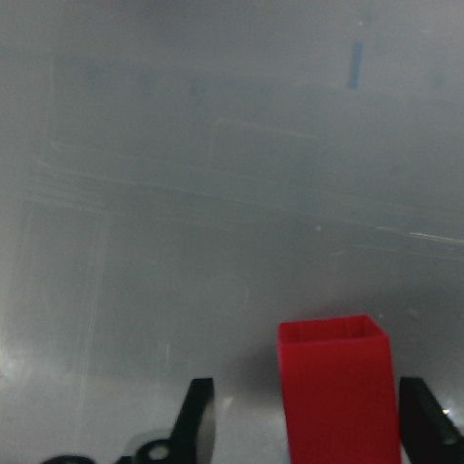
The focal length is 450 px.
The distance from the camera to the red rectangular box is 126 millimetres.
